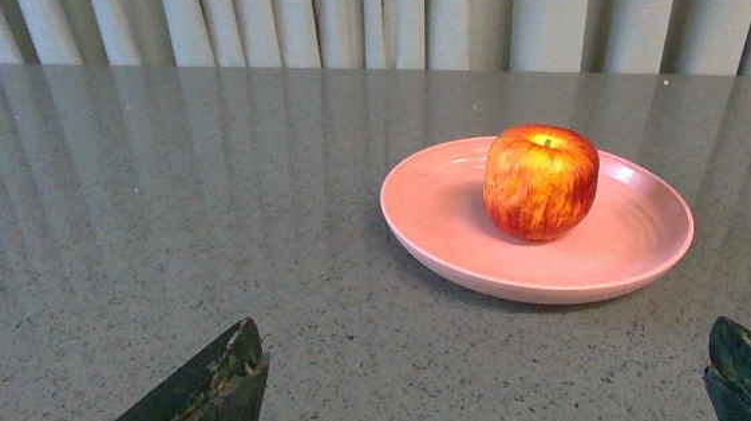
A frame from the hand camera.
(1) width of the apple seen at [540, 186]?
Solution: 2.5 in
